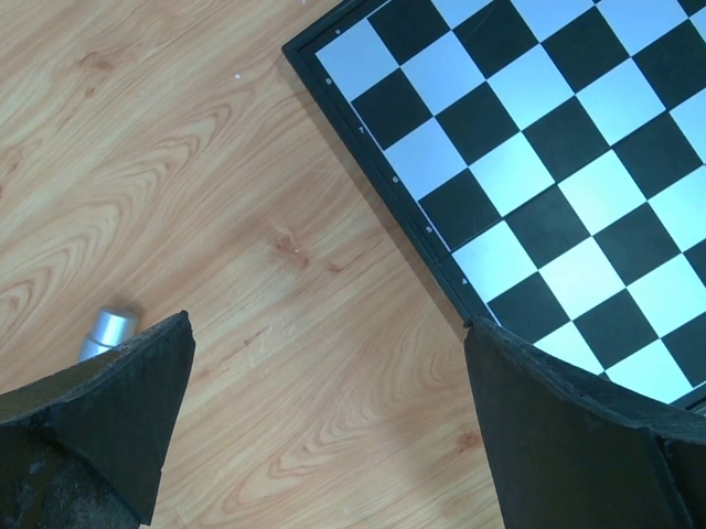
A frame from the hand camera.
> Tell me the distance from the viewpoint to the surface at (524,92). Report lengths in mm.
276 mm
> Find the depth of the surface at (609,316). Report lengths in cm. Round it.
28 cm
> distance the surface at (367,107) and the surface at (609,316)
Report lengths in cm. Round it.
19 cm
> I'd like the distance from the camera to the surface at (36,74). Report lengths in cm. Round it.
32 cm
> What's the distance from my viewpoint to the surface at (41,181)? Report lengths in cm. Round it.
32 cm
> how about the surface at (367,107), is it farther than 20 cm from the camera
Yes
